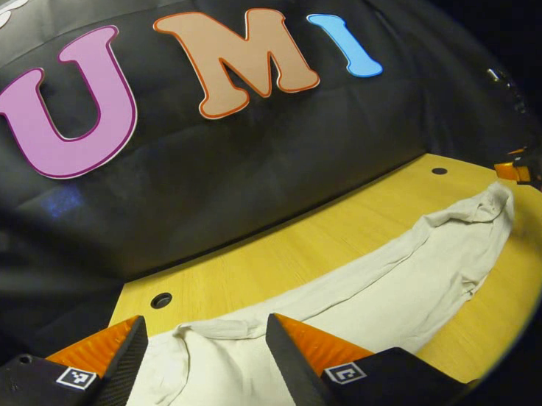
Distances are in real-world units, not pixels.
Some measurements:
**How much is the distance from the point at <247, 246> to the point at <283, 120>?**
33.5 cm

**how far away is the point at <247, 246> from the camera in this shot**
53.8 cm

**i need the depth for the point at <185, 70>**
36.2 cm

